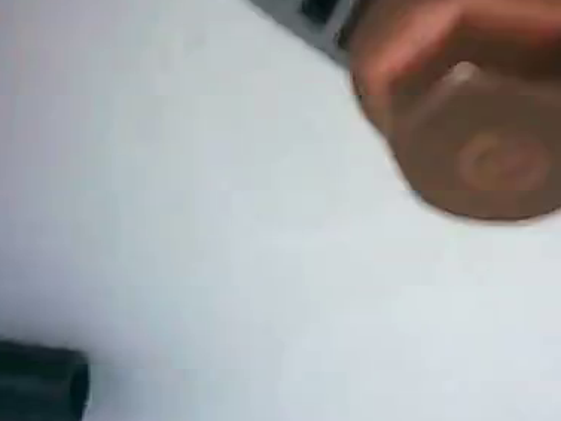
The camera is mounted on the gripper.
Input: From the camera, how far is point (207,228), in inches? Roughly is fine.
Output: 12 in
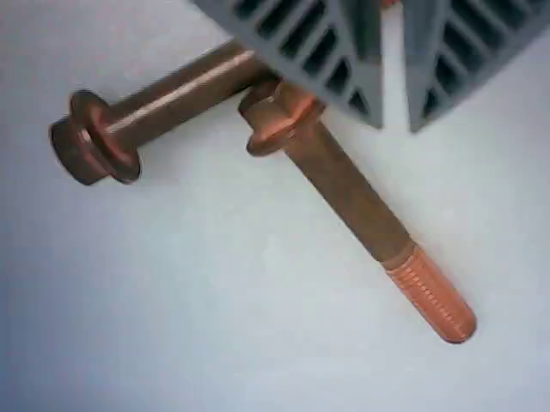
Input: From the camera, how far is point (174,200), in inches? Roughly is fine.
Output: 8 in
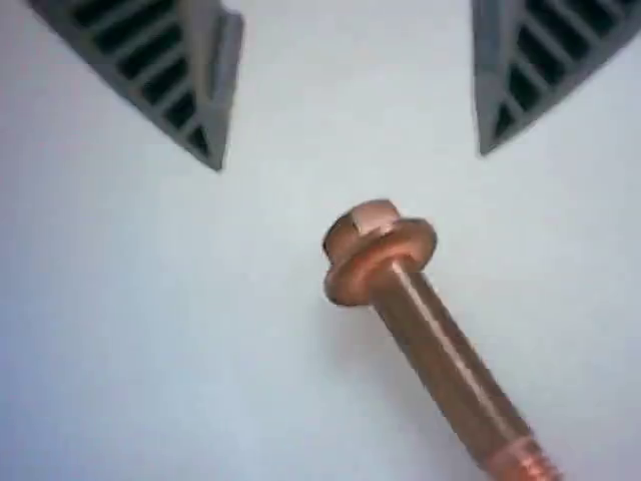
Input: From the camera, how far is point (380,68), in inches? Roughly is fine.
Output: 7 in
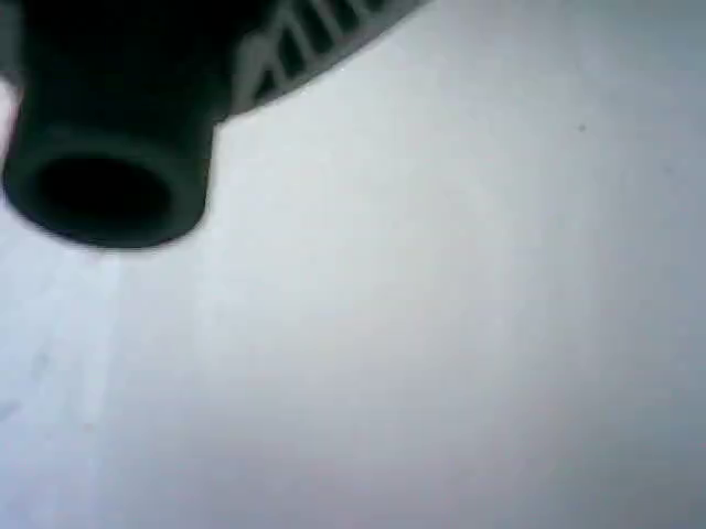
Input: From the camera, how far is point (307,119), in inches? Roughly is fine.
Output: 8 in
